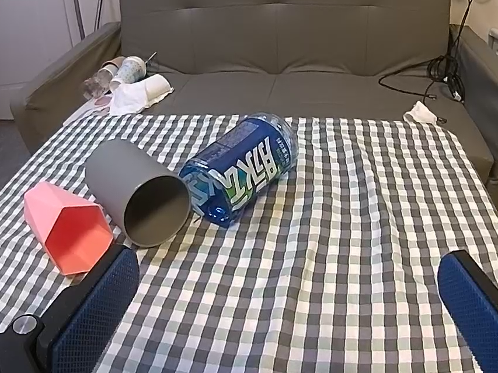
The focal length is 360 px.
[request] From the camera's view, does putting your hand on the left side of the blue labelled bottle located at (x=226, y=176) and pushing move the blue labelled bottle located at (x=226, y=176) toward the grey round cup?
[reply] no
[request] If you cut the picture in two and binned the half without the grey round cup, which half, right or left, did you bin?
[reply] right
